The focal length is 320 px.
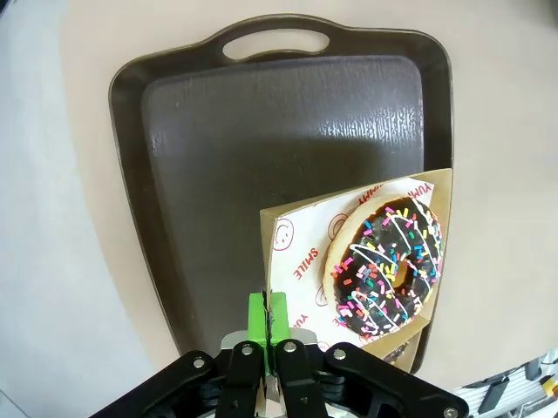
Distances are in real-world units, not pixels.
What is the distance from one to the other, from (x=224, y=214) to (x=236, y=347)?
0.645 ft

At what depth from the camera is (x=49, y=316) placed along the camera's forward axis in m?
0.357

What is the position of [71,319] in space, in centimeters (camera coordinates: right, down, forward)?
(-28.5, 14.7, 35.4)

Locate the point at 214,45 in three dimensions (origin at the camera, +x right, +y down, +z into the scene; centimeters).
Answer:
(-5.0, -13.0, 21.9)

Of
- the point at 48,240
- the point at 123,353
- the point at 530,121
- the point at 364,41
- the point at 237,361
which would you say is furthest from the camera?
the point at 123,353

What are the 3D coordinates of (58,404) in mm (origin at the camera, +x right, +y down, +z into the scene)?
(-470, 411, 465)

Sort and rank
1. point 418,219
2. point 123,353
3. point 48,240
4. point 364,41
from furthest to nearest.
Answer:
point 123,353, point 48,240, point 364,41, point 418,219

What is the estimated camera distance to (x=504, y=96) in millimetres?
242

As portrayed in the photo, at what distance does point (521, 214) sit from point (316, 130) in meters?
0.259

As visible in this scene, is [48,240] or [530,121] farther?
[48,240]

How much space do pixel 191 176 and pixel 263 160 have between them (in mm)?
67

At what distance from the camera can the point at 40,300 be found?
1.137ft

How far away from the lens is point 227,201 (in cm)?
28.4

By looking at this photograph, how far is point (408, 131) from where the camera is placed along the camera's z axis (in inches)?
10.16

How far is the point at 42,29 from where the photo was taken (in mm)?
221

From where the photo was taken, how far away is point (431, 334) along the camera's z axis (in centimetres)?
34.8

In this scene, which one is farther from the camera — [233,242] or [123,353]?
[123,353]

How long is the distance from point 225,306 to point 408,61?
30.2 cm

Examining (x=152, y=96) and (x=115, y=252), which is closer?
(x=152, y=96)

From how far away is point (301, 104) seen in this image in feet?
0.828

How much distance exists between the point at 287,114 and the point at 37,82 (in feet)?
0.877

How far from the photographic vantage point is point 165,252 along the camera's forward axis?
0.975 ft

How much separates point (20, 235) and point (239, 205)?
0.300m
